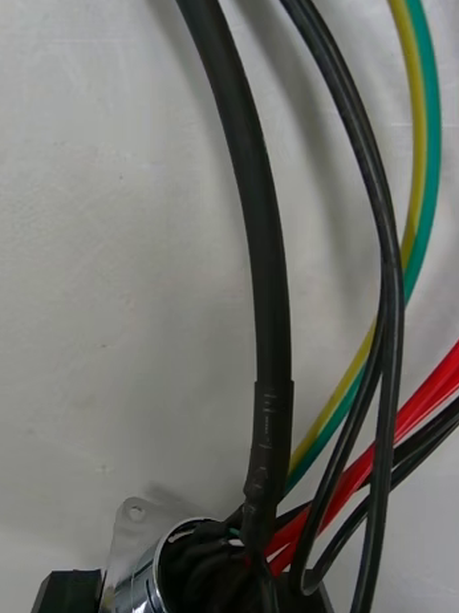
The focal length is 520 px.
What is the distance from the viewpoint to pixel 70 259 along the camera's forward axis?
0.339 feet

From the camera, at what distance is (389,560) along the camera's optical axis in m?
0.118

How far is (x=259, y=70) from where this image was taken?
9.4cm

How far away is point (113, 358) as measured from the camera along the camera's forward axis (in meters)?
0.108

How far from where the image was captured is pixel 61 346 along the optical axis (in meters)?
0.108

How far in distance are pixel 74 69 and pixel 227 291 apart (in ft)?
0.160

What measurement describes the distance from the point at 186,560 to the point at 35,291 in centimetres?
6.0

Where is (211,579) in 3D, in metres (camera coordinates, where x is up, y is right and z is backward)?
(-0.045, -0.003, -0.083)

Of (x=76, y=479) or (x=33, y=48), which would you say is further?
(x=76, y=479)

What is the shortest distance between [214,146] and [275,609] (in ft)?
0.261

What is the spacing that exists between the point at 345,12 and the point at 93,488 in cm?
10.7

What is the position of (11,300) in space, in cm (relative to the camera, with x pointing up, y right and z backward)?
(0.1, -4.5, -10.6)

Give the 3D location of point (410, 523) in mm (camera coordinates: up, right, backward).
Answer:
(-49, 41, -115)

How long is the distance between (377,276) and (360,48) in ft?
0.130

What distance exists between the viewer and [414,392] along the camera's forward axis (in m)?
0.108

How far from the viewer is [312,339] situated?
0.106 m

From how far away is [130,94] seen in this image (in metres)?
0.096

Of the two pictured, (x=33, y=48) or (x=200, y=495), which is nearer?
(x=33, y=48)

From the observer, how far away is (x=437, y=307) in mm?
103

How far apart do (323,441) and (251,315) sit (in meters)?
0.029
